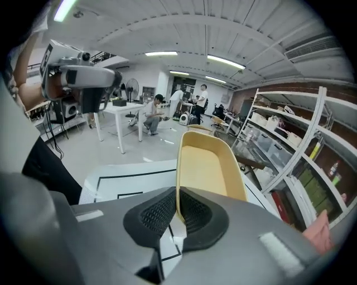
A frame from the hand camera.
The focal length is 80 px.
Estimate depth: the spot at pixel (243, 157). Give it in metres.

Approx. 0.75 m.

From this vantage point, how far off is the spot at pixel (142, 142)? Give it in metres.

Approx. 1.74 m.

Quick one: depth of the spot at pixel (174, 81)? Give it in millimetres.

Approx. 5050 mm.

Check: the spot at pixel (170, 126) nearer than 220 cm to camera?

No.

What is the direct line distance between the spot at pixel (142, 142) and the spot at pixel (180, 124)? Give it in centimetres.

Approx. 183 cm.

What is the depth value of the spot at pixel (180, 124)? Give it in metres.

Approx. 3.18 m.

